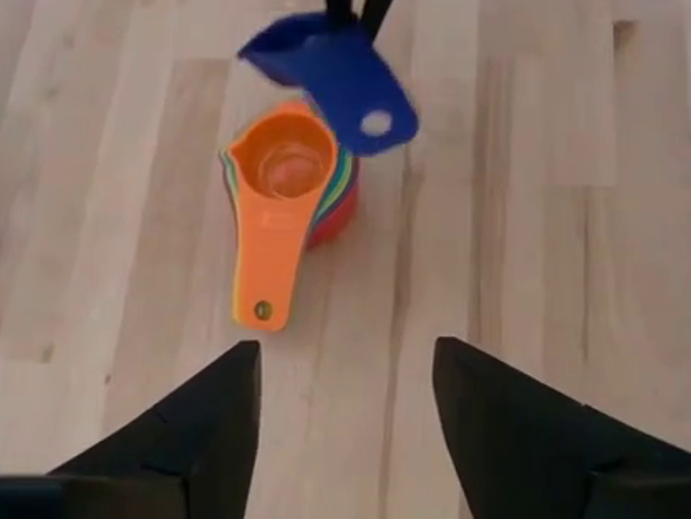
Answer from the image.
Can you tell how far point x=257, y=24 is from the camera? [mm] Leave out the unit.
431

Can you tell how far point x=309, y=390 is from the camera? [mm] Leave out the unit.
343

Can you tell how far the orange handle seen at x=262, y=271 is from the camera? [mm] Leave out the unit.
301

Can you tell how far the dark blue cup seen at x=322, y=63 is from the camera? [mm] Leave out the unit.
228

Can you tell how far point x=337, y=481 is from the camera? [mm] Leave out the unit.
325

